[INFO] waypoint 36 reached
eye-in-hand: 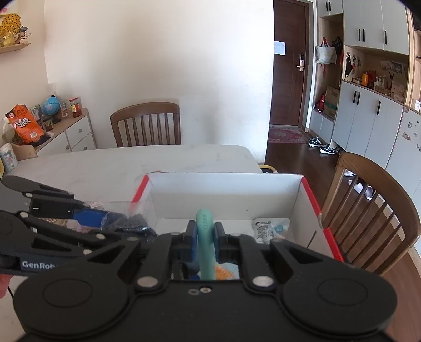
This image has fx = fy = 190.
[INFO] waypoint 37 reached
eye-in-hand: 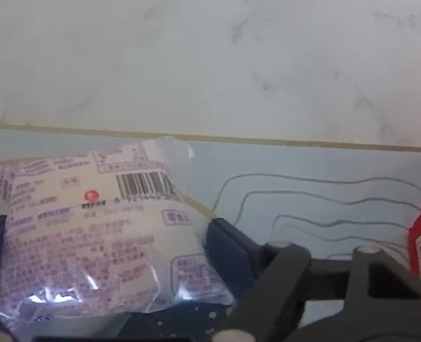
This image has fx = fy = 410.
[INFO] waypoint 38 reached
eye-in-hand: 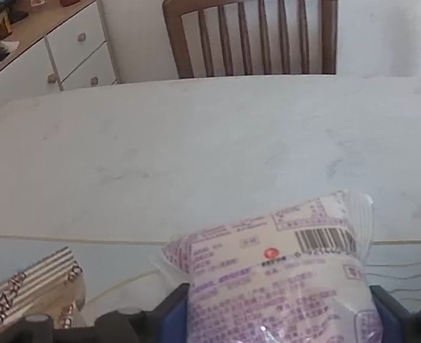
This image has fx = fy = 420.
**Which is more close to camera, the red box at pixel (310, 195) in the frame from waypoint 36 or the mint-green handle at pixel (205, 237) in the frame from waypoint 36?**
mint-green handle

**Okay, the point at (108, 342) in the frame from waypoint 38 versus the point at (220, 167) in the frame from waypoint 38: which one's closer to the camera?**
point at (108, 342) in the frame from waypoint 38

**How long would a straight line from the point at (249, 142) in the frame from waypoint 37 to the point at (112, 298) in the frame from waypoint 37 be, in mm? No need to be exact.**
123

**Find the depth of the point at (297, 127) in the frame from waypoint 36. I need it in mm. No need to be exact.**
2891

